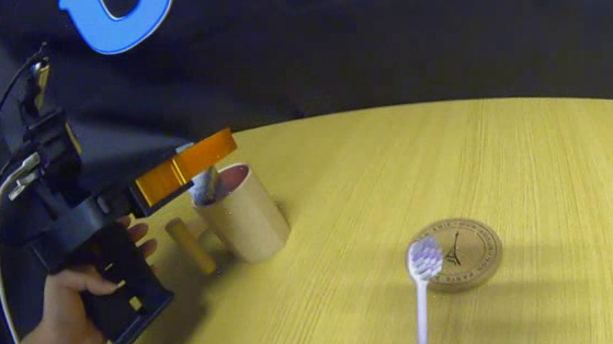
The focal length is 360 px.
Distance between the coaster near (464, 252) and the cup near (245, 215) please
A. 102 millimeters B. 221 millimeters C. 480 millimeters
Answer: B
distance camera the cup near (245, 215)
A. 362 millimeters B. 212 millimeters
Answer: A
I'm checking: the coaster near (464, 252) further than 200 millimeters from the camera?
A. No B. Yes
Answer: B
